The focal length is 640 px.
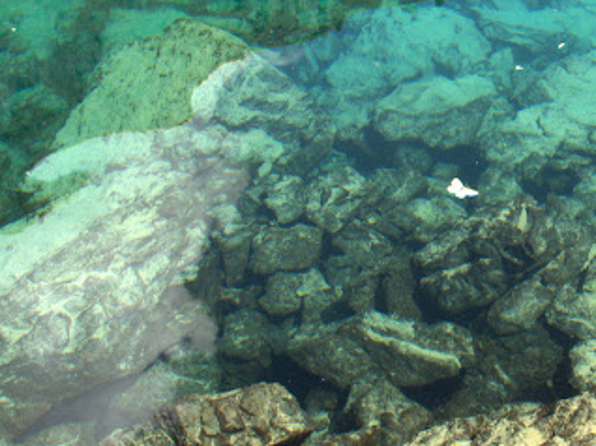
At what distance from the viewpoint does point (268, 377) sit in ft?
21.2

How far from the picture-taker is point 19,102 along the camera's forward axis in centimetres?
789

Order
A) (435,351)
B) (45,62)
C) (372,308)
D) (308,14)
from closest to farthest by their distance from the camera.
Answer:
(435,351) < (372,308) < (45,62) < (308,14)

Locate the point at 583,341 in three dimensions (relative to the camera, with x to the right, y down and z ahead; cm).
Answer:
(238, 100, 503)

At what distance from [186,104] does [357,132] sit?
8.21 ft

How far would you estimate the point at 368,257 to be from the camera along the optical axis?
7.41 m

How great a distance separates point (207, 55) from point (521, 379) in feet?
20.3

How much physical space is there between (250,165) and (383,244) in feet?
8.24

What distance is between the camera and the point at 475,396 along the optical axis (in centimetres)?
536

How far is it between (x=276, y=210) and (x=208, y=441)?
3870 millimetres

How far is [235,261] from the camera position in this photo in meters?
7.67

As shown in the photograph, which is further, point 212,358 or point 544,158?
point 544,158

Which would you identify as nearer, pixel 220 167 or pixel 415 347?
pixel 415 347

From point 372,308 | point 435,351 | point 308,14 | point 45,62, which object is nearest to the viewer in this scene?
point 435,351

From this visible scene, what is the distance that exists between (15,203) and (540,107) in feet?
22.7

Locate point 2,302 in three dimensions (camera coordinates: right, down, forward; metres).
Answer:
(-2.75, 0.76, 7.03)

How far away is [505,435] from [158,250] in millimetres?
5328

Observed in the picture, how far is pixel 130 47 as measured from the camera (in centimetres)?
851

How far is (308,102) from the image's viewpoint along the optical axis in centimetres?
1043

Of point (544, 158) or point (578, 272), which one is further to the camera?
point (544, 158)

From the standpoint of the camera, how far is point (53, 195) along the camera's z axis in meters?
7.71

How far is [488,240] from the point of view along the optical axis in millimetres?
6447

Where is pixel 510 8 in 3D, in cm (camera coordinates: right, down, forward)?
(452, -459, 1301)
